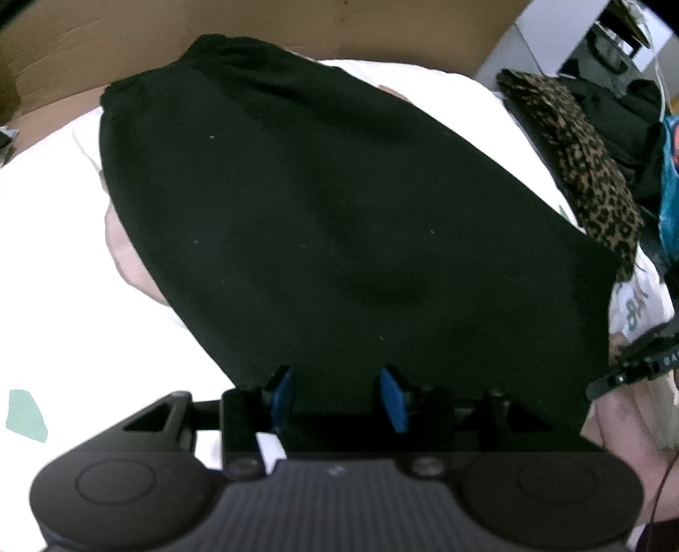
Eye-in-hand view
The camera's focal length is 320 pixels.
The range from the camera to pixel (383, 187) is 10 in.
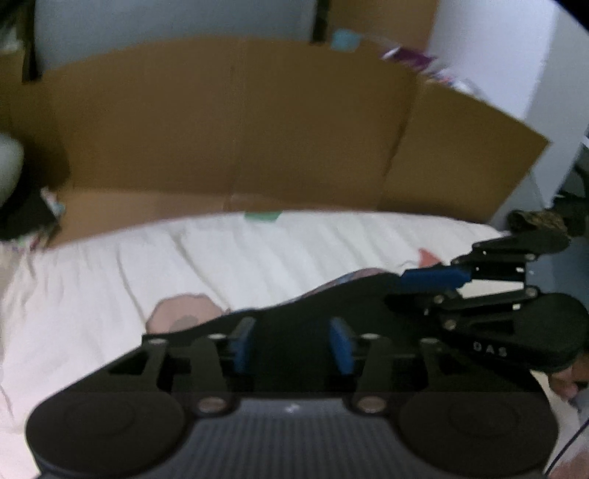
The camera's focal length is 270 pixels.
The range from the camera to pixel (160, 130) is 15 in.
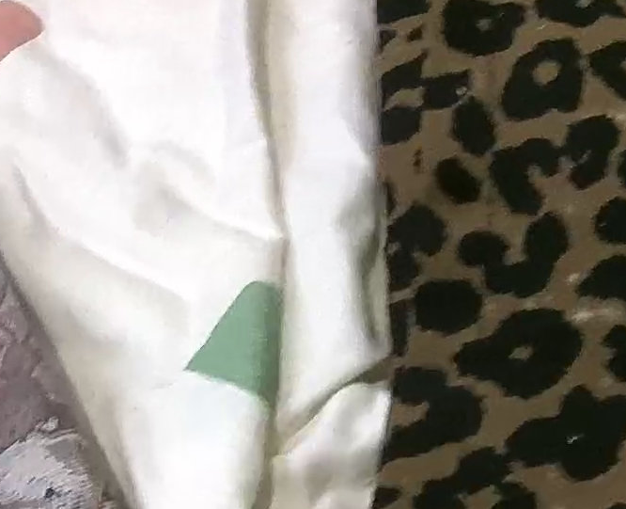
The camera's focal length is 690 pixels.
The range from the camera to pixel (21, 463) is 6 in.
